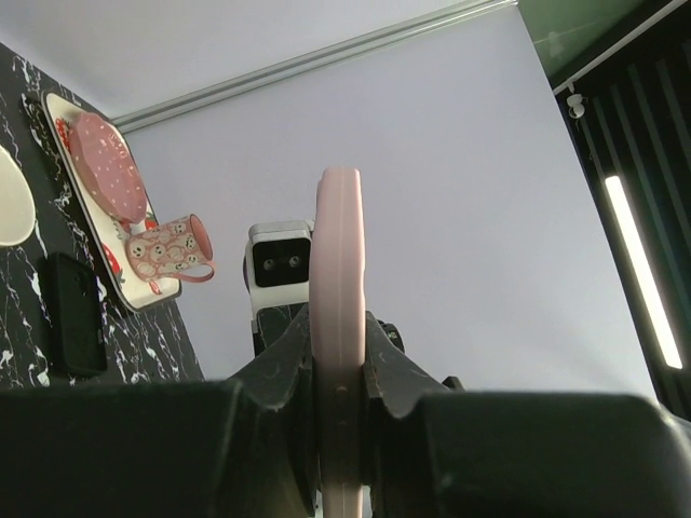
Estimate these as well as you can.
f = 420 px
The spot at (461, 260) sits 94.2 centimeters from the camera.
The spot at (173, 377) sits 71.6 centimeters from the camera.
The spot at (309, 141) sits 93.4 centimeters from the camera.
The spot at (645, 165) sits 214.6 centimeters from the camera.
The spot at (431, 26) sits 93.2 centimeters from the camera.
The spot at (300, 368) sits 8.9 centimeters from the camera.
